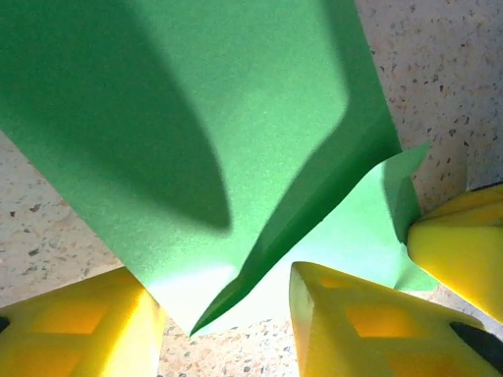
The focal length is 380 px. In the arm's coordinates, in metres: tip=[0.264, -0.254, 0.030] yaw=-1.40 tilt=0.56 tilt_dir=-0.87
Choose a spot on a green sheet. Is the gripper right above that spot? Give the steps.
Green sheet: pixel (170, 56)
Going straight down, the gripper lands at: (200, 254)
Gap right in the picture ≈ -0.008 m
Gap up in the picture ≈ 0.053 m
Picture right, in the arm's axes = (cos(yaw), sin(yaw)) = (cos(-1.40), sin(-1.40)) = (0.170, -0.985)
Picture up, in the arm's axes = (-sin(yaw), cos(yaw)) = (0.985, 0.170)
Move = gap right × picture right + gap up × picture up = -0.008 × (0.170, -0.985) + 0.053 × (0.985, 0.170) = (0.051, 0.017) m
New position = tip + move = (0.264, -0.254) + (0.051, 0.017) = (0.315, -0.237) m
Length of the move = √(0.051² + 0.017²) = 0.054 m
Lined up (within 0.02 m)? 0.054 ≥ 0.02, so no
